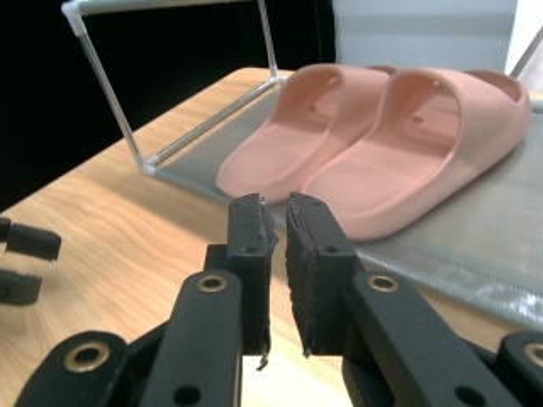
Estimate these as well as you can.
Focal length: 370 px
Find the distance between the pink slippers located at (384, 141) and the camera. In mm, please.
335 millimeters
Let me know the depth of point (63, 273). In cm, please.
32.7 centimeters
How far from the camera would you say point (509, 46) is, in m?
1.436 meters
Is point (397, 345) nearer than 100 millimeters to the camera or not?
yes
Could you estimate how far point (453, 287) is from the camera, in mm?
243 millimeters
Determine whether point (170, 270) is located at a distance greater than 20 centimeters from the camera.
yes
